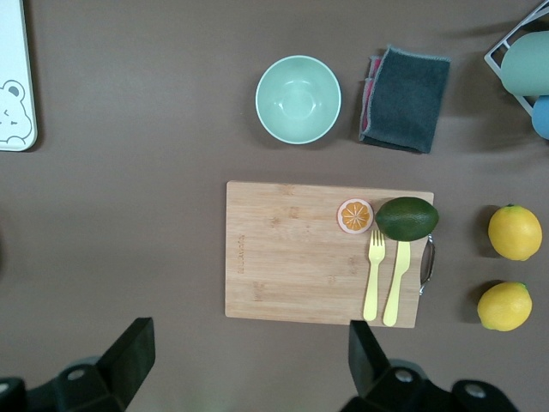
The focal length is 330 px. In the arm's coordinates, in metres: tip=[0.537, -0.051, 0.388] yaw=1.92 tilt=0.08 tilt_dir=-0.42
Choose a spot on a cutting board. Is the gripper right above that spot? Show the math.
Cutting board: at (296, 269)
Going straight down, the gripper lands at: (280, 204)
Offset right in the picture ≈ 0.025 m
Offset up in the picture ≈ -0.111 m
Picture right, in the arm's axes = (cos(yaw), sin(yaw)) = (cos(1.92), sin(1.92)) = (-0.342, 0.940)
Picture up, in the arm's axes = (-sin(yaw), cos(yaw)) = (-0.940, -0.342)
Move = offset right × picture right + offset up × picture up = 0.025 × (-0.342, 0.940) + (-0.111) × (-0.940, -0.342) = (0.096, 0.061) m
Target = tip + move = (0.537, -0.051) + (0.096, 0.061) = (0.633, 0.010) m
Distance to move = √(0.096² + 0.061²) = 0.114 m
Lined up (within 0.02 m)? 0.114 ≥ 0.02, so no
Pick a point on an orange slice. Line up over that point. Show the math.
Orange slice: at (355, 214)
Going straight down, the gripper lands at: (280, 204)
Offset right in the picture ≈ 0.119 m
Offset up in the picture ≈ -0.015 m
Picture right, in the arm's axes = (cos(yaw), sin(yaw)) = (cos(1.92), sin(1.92)) = (-0.342, 0.940)
Picture up, in the arm's axes = (-sin(yaw), cos(yaw)) = (-0.940, -0.342)
Move = offset right × picture right + offset up × picture up = 0.119 × (-0.342, 0.940) + (-0.015) × (-0.940, -0.342) = (-0.027, 0.117) m
Target = tip + move = (0.537, -0.051) + (-0.027, 0.117) = (0.510, 0.066) m
Distance to move = √((-0.027)² + 0.117²) = 0.120 m
Lined up before the move (within 0.02 m)? 0.120 ≥ 0.02, so no
